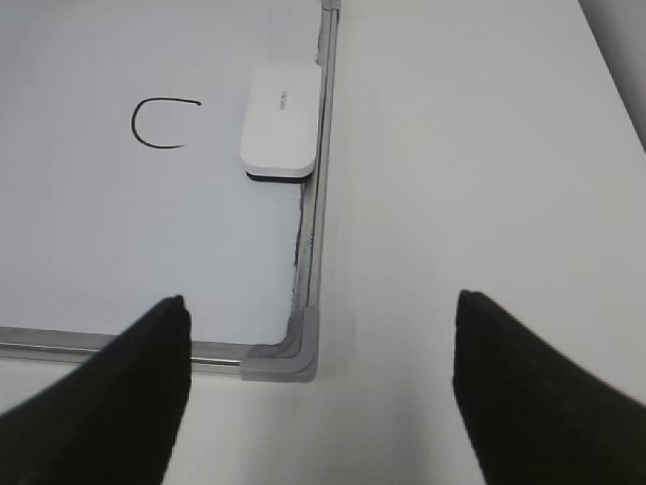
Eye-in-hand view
Looking through the camera, pixel [402, 345] is about 13.9 inches away.
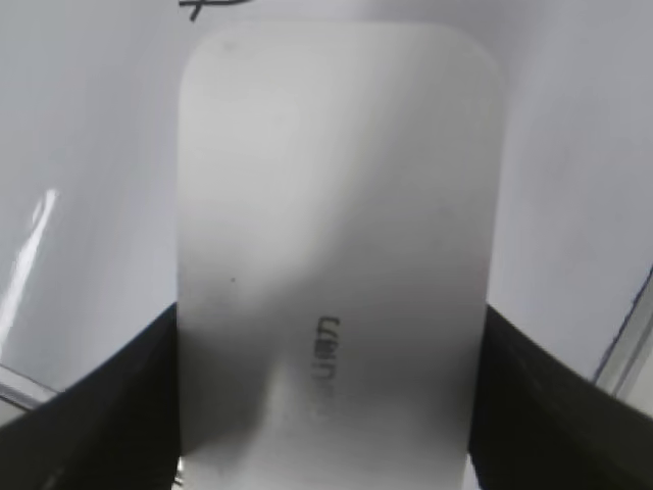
Looking through the camera, pixel [347, 111] is about 3.6 inches away.
